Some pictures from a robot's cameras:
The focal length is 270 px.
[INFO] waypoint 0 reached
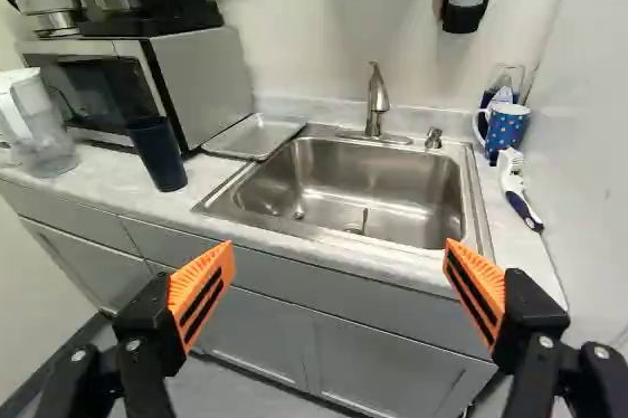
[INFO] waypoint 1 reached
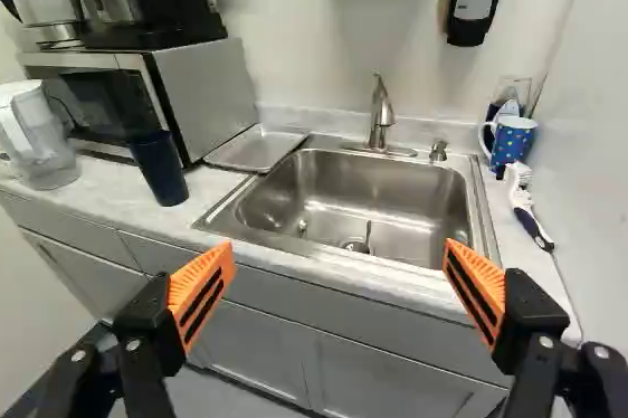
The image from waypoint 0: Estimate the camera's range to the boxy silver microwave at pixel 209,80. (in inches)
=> About 31.1 inches.
